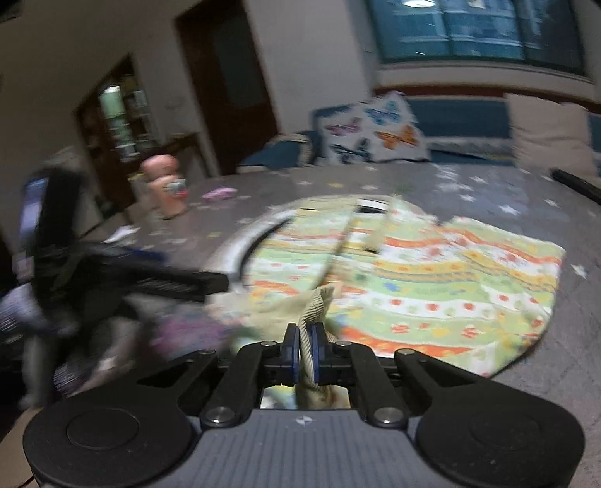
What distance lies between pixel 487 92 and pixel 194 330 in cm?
223.9

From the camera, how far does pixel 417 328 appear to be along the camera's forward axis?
0.201 m

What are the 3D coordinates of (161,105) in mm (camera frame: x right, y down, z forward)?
(-1536, -1556, 2653)

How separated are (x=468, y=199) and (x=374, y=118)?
1.393 meters

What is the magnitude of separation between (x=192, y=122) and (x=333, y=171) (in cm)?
254.7

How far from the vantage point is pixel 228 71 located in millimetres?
2427

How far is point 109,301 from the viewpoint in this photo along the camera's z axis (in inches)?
6.50

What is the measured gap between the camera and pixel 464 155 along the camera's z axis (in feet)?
4.969

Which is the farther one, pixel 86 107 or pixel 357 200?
pixel 86 107

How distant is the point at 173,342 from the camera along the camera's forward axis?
0.891ft

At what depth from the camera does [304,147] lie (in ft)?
5.954

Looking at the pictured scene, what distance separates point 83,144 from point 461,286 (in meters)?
5.278

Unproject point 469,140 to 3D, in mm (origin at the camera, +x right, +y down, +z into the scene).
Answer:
(1055, -670, 1499)

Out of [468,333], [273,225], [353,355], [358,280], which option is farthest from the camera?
[273,225]

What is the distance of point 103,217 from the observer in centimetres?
386.8

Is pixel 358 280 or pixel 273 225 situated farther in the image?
pixel 273 225

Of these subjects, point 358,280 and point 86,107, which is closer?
point 358,280

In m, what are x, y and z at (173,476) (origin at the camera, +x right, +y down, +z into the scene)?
(-0.022, 0.039, 0.033)

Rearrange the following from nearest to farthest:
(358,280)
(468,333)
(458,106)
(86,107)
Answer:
(468,333)
(358,280)
(458,106)
(86,107)

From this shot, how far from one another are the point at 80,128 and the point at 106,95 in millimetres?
973

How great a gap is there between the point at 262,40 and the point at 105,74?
8.473 feet

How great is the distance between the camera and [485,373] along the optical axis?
0.152 m

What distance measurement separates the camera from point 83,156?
355.1cm
